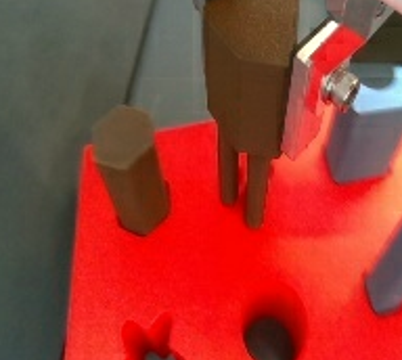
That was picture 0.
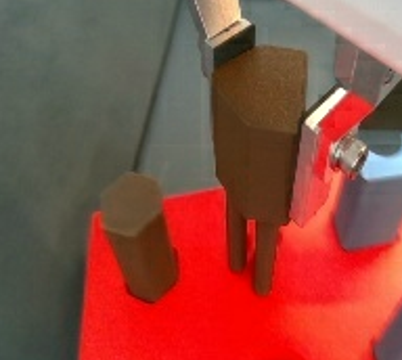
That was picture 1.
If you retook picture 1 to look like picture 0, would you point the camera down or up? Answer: down
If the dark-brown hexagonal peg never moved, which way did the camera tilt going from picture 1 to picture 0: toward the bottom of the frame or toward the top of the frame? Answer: toward the bottom of the frame
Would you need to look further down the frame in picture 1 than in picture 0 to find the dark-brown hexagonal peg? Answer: yes
